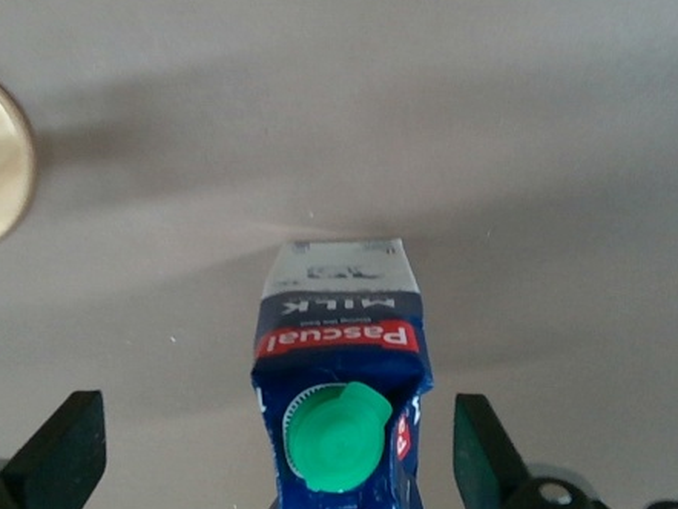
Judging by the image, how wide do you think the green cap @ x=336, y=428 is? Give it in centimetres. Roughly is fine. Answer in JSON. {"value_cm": 3}
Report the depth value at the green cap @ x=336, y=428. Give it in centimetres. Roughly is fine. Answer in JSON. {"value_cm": 17}
